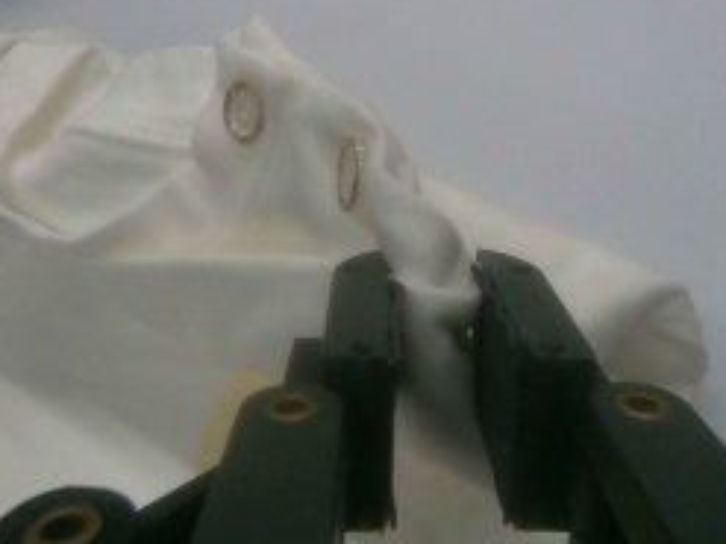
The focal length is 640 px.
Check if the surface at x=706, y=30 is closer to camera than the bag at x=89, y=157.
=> no
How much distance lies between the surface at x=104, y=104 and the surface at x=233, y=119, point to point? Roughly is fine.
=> about 0.05 m
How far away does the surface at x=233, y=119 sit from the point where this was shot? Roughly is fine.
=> about 0.14 m
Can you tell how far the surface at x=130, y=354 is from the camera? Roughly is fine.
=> about 0.21 m
